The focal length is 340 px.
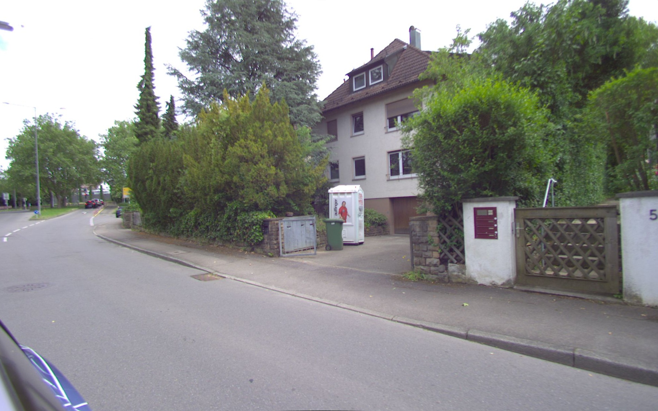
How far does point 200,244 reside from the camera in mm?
12886

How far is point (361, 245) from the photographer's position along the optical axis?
43.3ft

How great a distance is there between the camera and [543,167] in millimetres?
6421

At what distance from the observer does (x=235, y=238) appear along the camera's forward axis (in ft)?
34.9

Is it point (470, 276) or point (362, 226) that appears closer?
point (470, 276)

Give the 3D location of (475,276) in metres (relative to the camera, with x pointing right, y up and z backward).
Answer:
(2.46, -1.15, -5.57)

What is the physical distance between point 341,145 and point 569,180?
16.2 metres

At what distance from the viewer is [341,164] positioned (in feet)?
75.3

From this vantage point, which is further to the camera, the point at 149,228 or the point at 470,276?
the point at 149,228

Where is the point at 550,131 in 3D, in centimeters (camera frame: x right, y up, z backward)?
(357, 113, -539)

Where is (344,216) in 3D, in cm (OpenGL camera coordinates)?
(76, -44, -1288)

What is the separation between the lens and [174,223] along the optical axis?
547 inches

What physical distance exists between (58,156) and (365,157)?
6997 cm

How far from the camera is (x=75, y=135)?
6958cm

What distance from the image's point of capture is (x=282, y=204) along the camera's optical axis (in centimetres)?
1113

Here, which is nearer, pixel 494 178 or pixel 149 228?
pixel 494 178

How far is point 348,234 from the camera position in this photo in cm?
1279

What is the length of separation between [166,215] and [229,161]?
5.50 m

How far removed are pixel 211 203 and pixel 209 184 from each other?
2.15 ft

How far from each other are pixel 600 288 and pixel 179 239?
44.6 ft

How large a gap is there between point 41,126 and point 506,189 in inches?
3189

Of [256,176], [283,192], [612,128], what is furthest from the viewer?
[283,192]

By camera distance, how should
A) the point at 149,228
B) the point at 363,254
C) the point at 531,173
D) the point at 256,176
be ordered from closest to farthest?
the point at 531,173 < the point at 256,176 < the point at 363,254 < the point at 149,228
